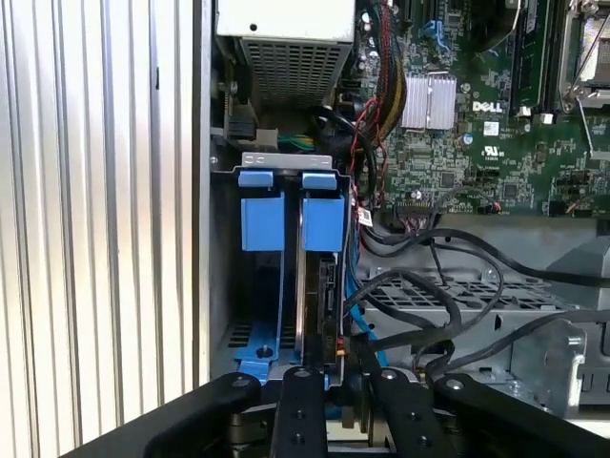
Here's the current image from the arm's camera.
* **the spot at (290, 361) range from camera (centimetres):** 22
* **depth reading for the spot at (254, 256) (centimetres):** 33
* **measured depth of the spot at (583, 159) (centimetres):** 33
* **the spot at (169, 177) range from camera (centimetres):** 33
